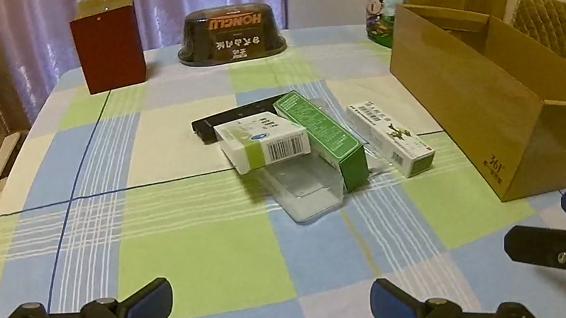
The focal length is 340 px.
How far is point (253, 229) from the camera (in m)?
0.313
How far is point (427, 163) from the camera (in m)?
0.355
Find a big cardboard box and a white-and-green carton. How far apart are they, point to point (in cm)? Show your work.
Big cardboard box: at (530, 119), depth: about 25.3 cm
White-and-green carton: at (331, 142), depth: about 31.2 cm
Gap in the image plane: about 19.4 cm
Depth gap = 31.2 - 25.3 = 5.9 cm
Straight-line distance = sqrt(gap in the image plane^2 + depth gap^2) = sqrt(19.4^2 + 5.9^2) = 20.3 cm
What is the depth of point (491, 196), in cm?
33.0
